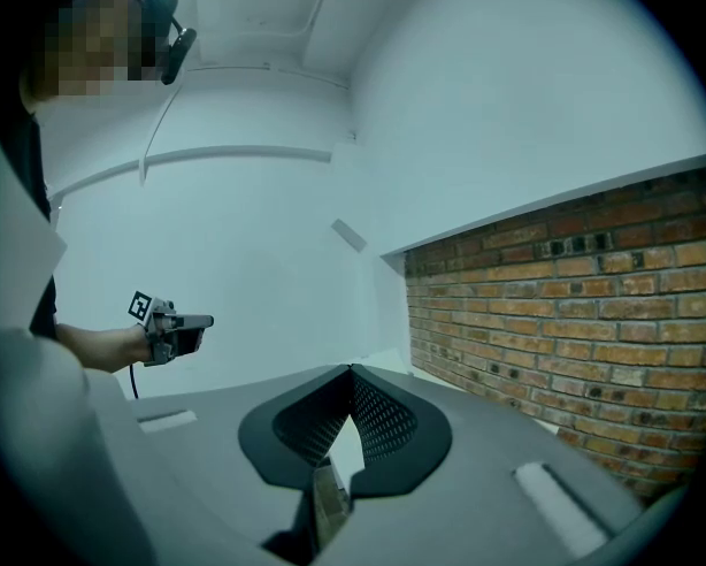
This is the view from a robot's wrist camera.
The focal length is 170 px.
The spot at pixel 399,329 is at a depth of 97.1 centimeters.
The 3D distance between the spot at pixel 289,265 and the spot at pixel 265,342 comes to 44.7 centimeters.
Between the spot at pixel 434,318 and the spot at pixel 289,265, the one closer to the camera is the spot at pixel 434,318.
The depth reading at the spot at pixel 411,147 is 61.1 centimeters.
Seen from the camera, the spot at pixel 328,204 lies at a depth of 103.3 centimeters.
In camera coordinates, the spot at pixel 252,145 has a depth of 81.1 centimeters.
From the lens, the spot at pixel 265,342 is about 86.2 centimeters away.
